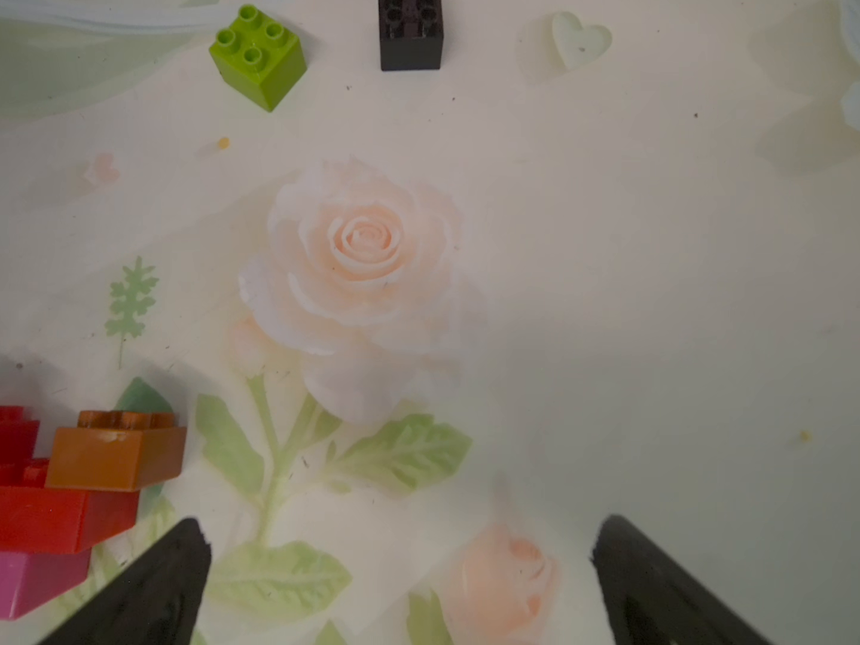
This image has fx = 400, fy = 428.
Suppose you stand behind the camera facing the same way. Which shoulder, left or right, is the lime-green brick near (x=260, y=55) farther from?
right
Going left to right through the image, is the lime-green brick near (x=260, y=55) the first of the lime-green brick near (x=260, y=55) and the black brick near (x=409, y=27) you would count?
yes
